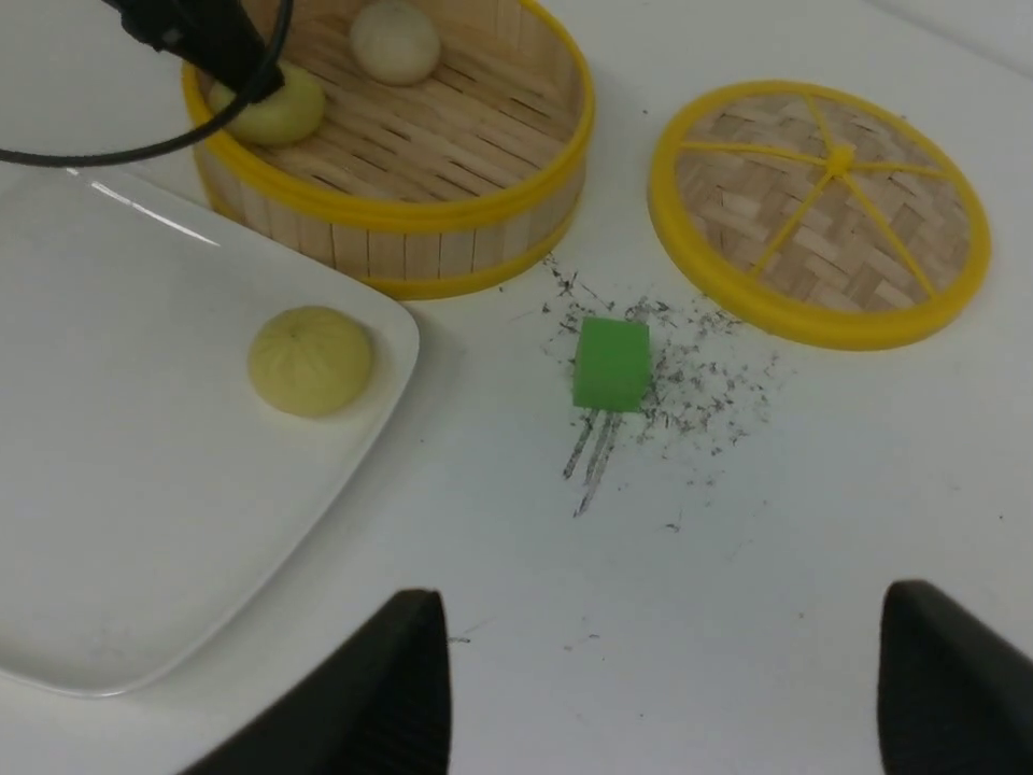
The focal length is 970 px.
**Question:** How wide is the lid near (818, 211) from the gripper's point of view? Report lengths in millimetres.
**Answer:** 214 mm

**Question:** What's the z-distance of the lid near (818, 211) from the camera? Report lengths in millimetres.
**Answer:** 583 mm

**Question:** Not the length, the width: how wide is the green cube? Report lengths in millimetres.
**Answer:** 38 mm

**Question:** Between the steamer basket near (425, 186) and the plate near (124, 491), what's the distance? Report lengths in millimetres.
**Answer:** 225 mm

